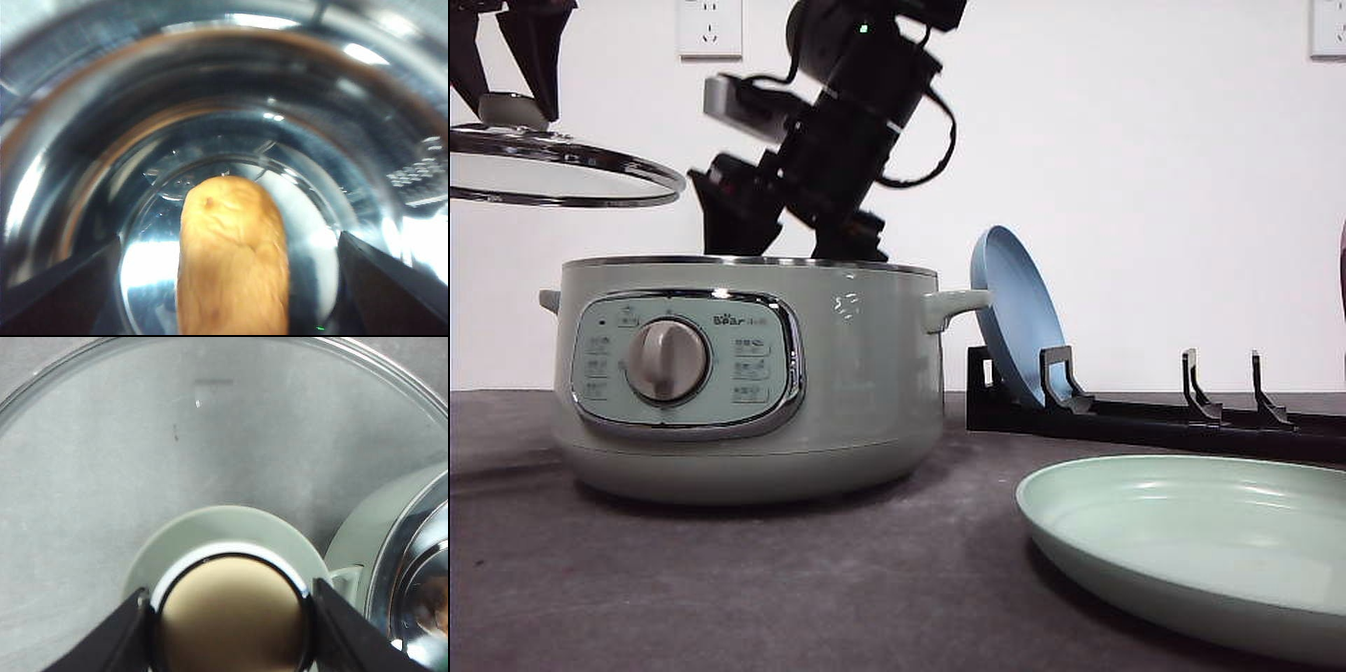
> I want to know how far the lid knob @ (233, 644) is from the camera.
10.3 cm from the camera.
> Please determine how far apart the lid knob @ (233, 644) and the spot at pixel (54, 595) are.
That's roughly 32.0 cm.
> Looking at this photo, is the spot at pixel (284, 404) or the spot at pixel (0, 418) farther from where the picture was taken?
The spot at pixel (284, 404) is further.
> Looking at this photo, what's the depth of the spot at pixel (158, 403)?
About 40.6 cm from the camera.
